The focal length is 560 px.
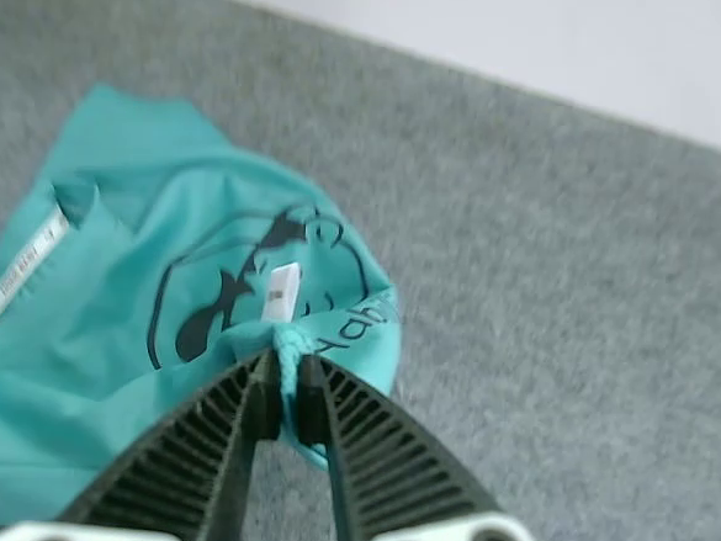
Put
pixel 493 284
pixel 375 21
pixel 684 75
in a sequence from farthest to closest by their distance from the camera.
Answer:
1. pixel 375 21
2. pixel 684 75
3. pixel 493 284

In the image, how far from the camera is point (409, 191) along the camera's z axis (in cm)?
39.6

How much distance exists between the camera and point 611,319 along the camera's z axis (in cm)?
35.8

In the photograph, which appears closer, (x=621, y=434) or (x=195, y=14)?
(x=621, y=434)

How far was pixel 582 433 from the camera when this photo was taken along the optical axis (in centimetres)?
31.9

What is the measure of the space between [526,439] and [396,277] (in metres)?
0.12

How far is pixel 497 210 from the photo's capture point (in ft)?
1.30

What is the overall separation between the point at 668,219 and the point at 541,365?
0.16 m

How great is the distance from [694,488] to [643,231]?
0.17 m

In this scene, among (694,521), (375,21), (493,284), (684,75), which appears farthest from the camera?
(375,21)

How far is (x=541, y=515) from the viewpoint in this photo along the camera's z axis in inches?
11.62

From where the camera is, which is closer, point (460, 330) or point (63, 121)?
point (460, 330)

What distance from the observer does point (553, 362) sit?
0.34 m

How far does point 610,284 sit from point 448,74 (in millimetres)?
212

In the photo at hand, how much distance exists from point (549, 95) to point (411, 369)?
0.27 metres

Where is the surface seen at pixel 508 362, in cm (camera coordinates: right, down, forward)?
(8.7, 5.5, 33.6)

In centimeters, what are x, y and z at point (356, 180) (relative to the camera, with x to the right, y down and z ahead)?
(-0.3, -6.4, 39.6)

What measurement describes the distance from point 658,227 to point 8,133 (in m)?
0.47

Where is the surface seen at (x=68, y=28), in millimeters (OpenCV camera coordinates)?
(-242, -200, 453)

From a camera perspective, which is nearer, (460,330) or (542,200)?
(460,330)

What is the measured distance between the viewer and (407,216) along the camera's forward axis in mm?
384

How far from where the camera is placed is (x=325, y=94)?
43.8cm

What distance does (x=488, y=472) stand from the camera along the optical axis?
0.30 meters
